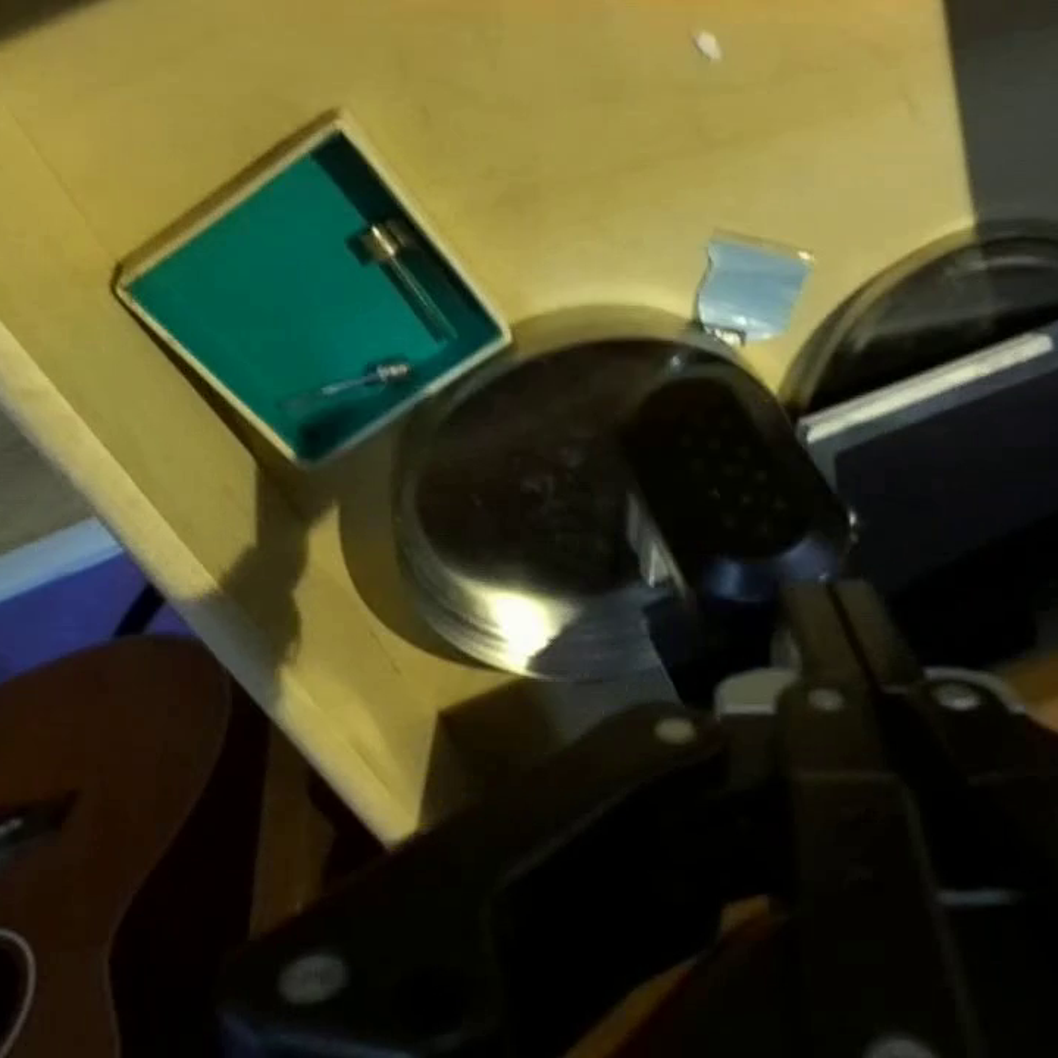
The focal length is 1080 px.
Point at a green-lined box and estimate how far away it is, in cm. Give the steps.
Location: (257, 316)
Endpoints: (229, 204), (387, 415)
Apparent size = √((387 - 229)² + (415 - 204)²) = 264 px
True size ≈ 6.8 cm
Distance from the camera = focal length · true size / apparent size = 1080 · 6.8 / 264 = 27.8 cm
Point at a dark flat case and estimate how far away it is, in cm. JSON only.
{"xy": [979, 443], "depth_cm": 32.3}
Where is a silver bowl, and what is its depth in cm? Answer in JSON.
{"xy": [488, 597], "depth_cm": 35.8}
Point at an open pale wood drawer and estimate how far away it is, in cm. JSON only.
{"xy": [567, 88], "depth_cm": 27.6}
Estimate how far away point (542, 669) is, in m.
0.374
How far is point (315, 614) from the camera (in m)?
0.312
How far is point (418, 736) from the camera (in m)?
0.358
